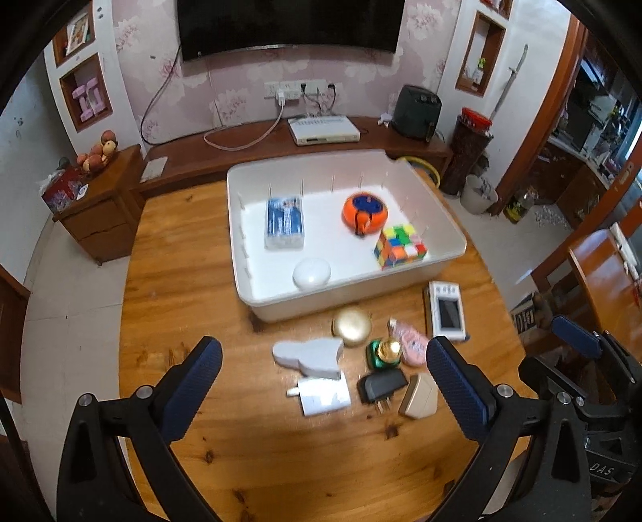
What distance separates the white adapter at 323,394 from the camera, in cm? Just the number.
25.0

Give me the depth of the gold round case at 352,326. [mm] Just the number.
306

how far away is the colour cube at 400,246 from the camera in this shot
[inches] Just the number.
13.0

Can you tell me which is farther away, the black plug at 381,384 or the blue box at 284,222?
blue box

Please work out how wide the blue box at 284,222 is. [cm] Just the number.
5.4

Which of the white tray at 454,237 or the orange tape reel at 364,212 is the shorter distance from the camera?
white tray

